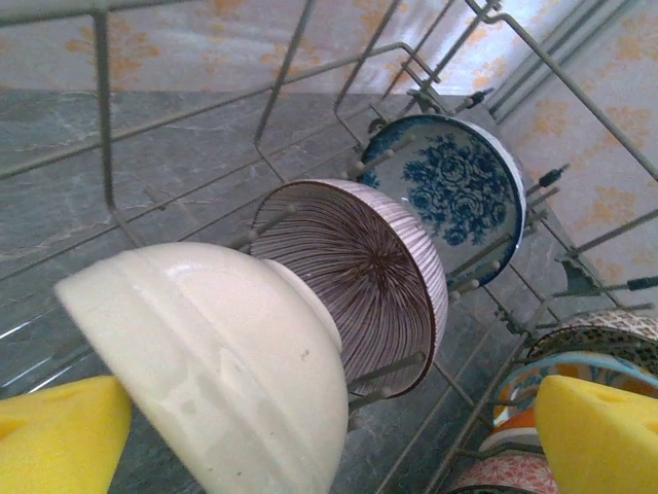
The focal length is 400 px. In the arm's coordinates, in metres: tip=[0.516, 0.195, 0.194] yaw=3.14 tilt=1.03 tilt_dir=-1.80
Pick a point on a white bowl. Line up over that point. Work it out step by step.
White bowl: pixel (226, 360)
Going straight down, the gripper lands at: (324, 399)
Offset right in the picture ≈ -0.026 m
Offset up in the picture ≈ 0.005 m
Picture right, in the arm's axes = (cos(yaw), sin(yaw)) = (cos(3.14), sin(3.14)) = (-1.000, 0.002)
Picture up, in the arm's axes = (-sin(yaw), cos(yaw)) = (-0.002, -1.000)
Move = offset right * picture right + offset up * picture up = -0.026 * (-1.000, 0.002) + 0.005 * (-0.002, -1.000) = (0.026, -0.005) m
Goal = tip + move = (0.516, 0.195) + (0.026, -0.005) = (0.542, 0.190) m
Length of the move = sqrt(0.026^2 + (-0.005)^2) = 0.026 m
Lined up before the move (within 0.02 m)? 0.026 >= 0.02, so no
